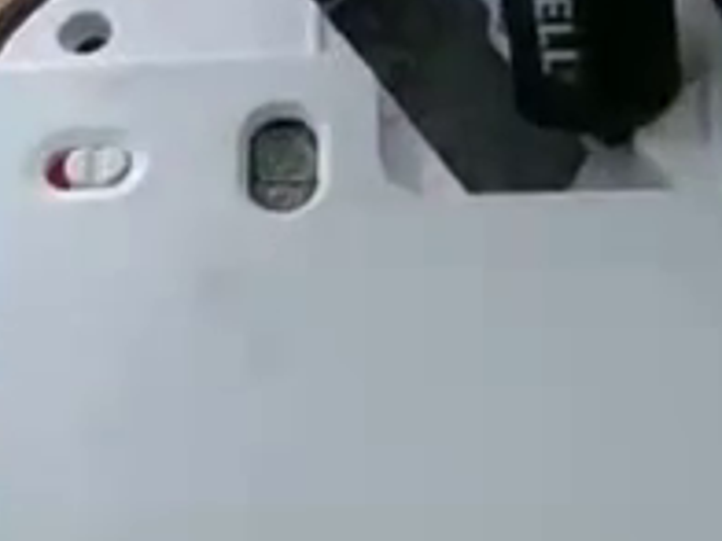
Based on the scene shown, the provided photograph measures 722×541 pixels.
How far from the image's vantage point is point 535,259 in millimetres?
81

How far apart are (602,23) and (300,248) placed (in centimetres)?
2.5

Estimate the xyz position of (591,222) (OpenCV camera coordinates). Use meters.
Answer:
(0.015, -0.003, 0.081)

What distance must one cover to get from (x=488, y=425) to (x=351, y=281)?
0.043 ft

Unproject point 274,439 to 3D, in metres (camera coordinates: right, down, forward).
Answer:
(-0.006, 0.011, 0.079)

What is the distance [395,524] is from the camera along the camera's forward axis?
7.9 centimetres

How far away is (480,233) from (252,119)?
0.057 ft

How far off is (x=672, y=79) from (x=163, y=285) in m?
0.038

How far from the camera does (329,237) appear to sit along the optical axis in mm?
81

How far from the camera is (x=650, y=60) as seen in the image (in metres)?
0.083

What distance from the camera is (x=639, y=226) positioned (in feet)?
0.267

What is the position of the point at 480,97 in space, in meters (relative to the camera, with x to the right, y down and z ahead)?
(0.008, -0.012, 0.085)

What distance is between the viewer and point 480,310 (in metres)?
0.080

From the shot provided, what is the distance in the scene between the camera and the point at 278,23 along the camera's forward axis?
85mm

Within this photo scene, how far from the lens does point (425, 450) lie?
80 mm

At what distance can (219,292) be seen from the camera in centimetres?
8.0

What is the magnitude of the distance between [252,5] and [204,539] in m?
0.037
